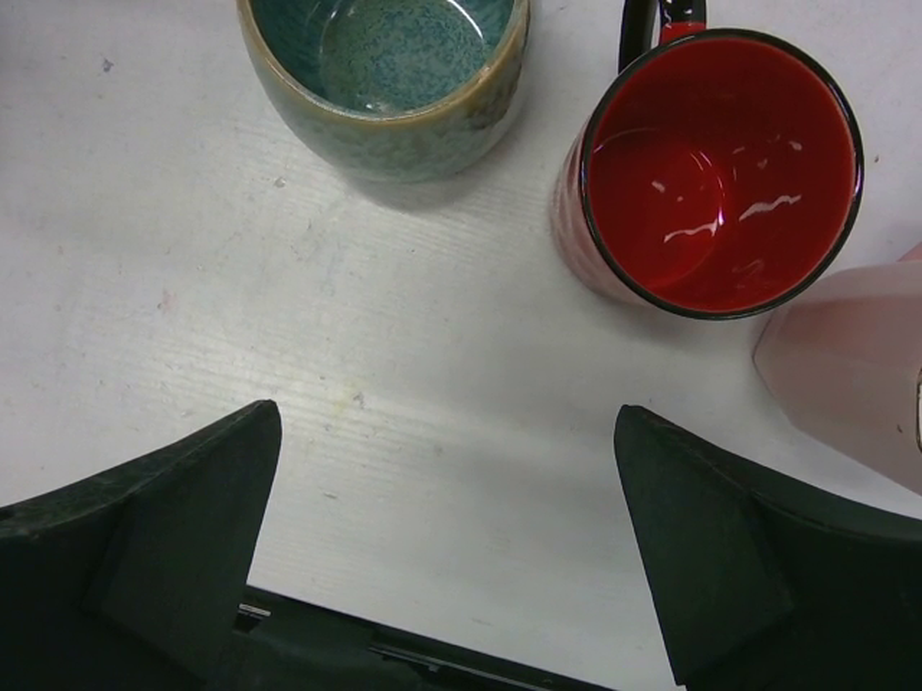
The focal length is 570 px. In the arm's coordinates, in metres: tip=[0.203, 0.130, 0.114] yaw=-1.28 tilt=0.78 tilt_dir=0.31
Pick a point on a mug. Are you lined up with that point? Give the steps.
Mug: at (706, 200)
Spot straight below the gripper: (456, 362)
Gap right in the picture: about 0.112 m
Gap up in the picture: about 0.073 m
Picture right, in the arm's axes = (cos(yaw), sin(yaw)) = (cos(-1.28), sin(-1.28)) = (0.287, -0.958)
Picture up, in the arm's axes = (-sin(yaw), cos(yaw)) = (0.958, 0.287)
Move = gap right * picture right + gap up * picture up = 0.112 * (0.287, -0.958) + 0.073 * (0.958, 0.287) = (0.102, -0.086) m
Target = tip + move = (0.203, 0.130) + (0.102, -0.086) = (0.305, 0.044) m
Distance to move = sqrt(0.102^2 + (-0.086)^2) = 0.133 m
Lined up (within 0.02 m)? 0.133 >= 0.02, so no
